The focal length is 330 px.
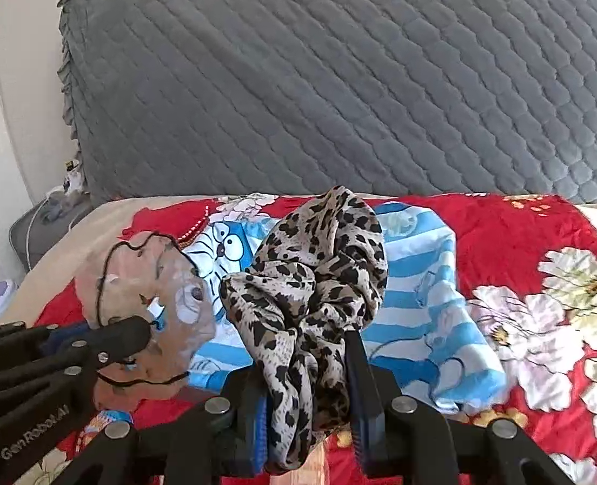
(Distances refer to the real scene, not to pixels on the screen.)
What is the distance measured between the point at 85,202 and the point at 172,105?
46.3 centimetres

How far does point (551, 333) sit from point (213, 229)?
41.6 cm

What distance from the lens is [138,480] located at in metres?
0.054

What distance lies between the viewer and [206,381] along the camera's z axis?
244mm

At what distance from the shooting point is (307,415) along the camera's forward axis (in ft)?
0.276

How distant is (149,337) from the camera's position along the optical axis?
0.154 m

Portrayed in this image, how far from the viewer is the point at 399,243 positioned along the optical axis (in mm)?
350

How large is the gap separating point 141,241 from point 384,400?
15.7 cm

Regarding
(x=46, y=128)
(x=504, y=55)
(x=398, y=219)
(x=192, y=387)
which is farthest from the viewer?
(x=46, y=128)

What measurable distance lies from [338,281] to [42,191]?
1586mm

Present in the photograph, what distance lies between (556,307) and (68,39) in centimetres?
109.6

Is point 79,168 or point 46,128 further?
point 46,128

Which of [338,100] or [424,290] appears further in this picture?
[338,100]

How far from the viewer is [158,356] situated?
15.6cm

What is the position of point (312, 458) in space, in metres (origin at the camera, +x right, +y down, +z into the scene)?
(0.008, 0.148, 0.194)

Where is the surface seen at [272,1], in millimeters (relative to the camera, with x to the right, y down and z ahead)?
(-52, -439, 488)

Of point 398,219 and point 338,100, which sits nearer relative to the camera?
point 398,219

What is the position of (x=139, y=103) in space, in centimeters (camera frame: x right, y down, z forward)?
(-34.7, -30.3, 61.4)

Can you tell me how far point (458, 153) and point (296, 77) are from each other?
32.0 centimetres

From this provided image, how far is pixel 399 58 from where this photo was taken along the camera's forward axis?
0.486 meters

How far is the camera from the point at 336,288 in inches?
4.66

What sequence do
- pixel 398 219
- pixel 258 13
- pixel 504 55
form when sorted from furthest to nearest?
pixel 258 13 > pixel 504 55 > pixel 398 219

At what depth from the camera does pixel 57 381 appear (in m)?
0.085
